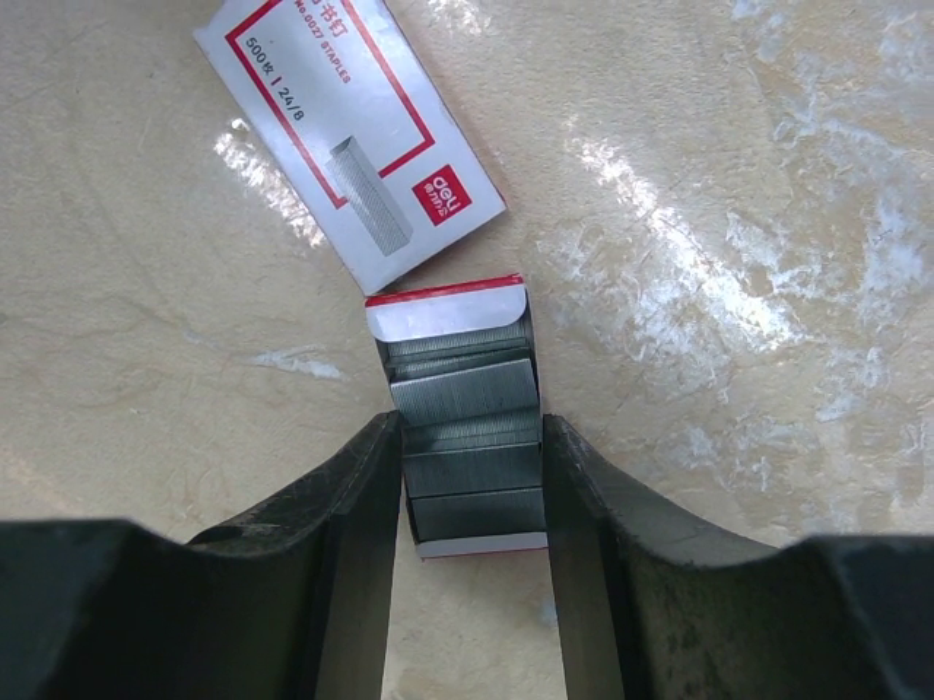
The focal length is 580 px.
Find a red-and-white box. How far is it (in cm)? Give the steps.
Location: (326, 76)
Opposite edges: (279, 162), (421, 68)
Span in pixels = √((421 - 279)² + (162 - 68)²) = 170 px
Physical span ≈ 3.8 cm
Depth = focal length · physical span / span in pixels = 580 · 3.8 / 170 = 13.0 cm
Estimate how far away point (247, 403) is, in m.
0.156
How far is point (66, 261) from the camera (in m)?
0.148
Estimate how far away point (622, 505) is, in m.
0.086
